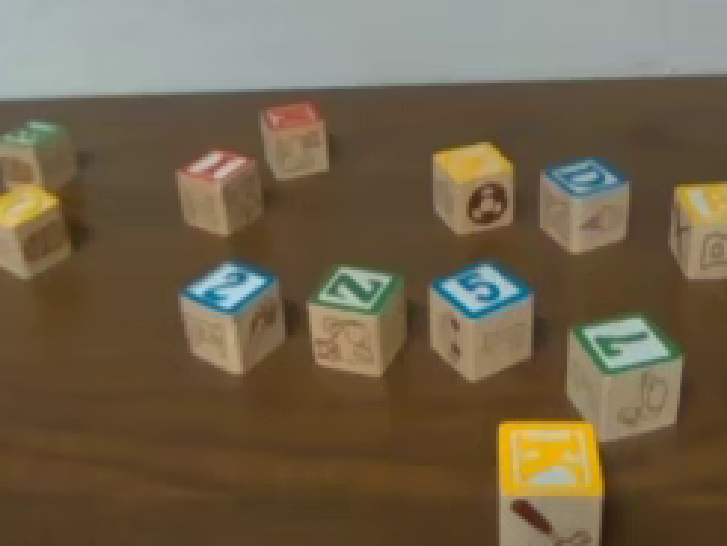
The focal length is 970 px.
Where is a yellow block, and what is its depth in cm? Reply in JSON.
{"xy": [550, 449], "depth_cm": 29.0}
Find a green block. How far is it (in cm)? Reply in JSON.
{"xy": [360, 289], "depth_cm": 37.4}
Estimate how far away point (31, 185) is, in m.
0.47
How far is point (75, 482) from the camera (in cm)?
34.2
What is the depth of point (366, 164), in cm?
52.7
